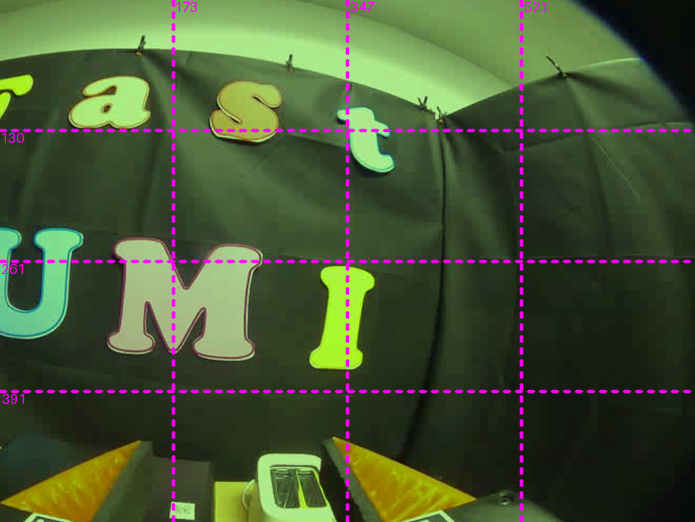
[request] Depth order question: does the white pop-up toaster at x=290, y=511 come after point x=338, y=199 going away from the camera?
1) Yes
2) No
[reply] 2) No
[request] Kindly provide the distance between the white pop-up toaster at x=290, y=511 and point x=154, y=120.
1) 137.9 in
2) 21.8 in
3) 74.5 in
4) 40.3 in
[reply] 4) 40.3 in
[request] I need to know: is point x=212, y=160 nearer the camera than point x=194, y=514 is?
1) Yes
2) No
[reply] 2) No
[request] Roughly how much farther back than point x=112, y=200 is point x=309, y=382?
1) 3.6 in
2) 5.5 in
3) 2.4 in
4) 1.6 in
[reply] 2) 5.5 in
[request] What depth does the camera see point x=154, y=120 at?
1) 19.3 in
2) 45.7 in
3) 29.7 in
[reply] 3) 29.7 in
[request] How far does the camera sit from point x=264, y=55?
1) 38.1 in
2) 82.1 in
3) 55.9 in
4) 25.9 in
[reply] 1) 38.1 in
